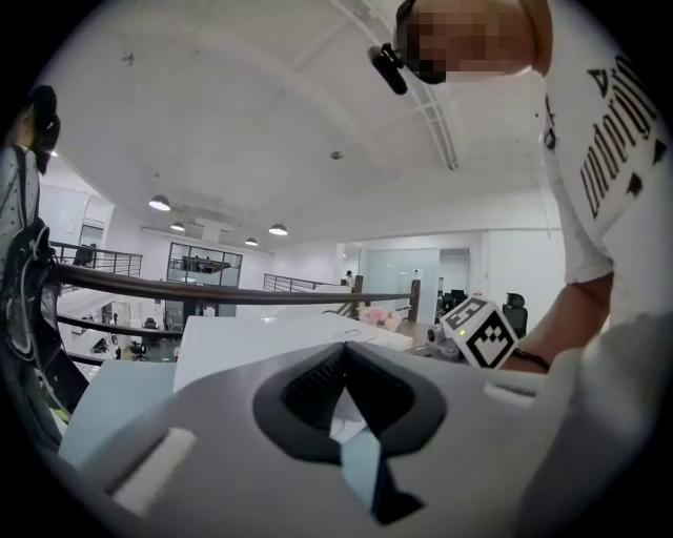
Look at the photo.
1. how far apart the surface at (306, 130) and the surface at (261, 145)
105 centimeters
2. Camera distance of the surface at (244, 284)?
534 centimeters
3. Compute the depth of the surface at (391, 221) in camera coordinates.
313 centimeters
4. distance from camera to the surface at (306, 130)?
232 centimeters
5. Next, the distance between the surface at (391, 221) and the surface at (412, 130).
173 centimeters
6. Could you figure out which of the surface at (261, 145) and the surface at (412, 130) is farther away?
the surface at (261, 145)
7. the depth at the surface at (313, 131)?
234 centimeters
